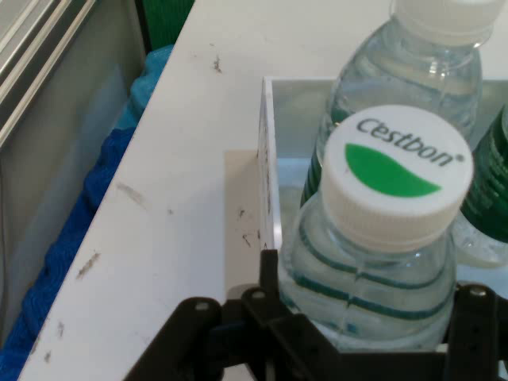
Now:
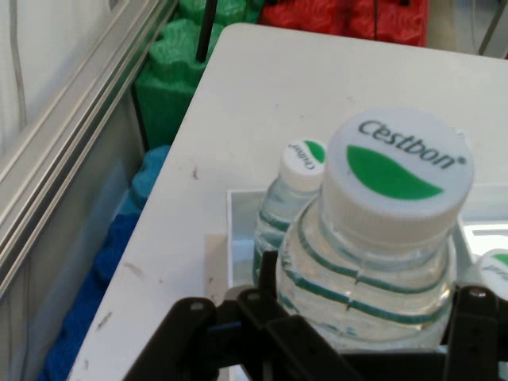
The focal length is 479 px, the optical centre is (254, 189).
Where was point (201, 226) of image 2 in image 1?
[226, 138]
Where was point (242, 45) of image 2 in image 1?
out of view
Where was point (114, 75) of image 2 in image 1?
out of view
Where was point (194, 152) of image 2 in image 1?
[215, 36]
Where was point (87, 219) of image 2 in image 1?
[77, 134]
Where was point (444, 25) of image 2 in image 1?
out of view
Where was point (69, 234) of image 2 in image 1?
[54, 151]
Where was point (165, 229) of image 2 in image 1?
[175, 140]
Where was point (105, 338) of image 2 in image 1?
[89, 291]
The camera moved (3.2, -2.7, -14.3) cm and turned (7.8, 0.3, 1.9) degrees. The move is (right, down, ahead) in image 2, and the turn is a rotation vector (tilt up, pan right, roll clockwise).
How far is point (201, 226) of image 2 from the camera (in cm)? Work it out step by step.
Match in image 1: (226, 138)
Lens distortion: small
With the camera's turn undone = (226, 138) rotated by (-7.8, -0.3, -1.9) degrees = (223, 204)
Shift in x = 223 − 201 = 22 px
Pixels from centre = 223 − 254 = -31 px
Depth = (focal length × move right − pixels from centre × move ahead) / shift = (479 × 3.2 − (-31) × (-14.3)) / 22 = (1532.8 − 443.3) / 22 = 1089.5 / 22 = 49.5 cm
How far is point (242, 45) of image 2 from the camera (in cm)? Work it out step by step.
Match in image 1: out of view, so can't triangulate
Depth by eye ≈ 67.9 cm
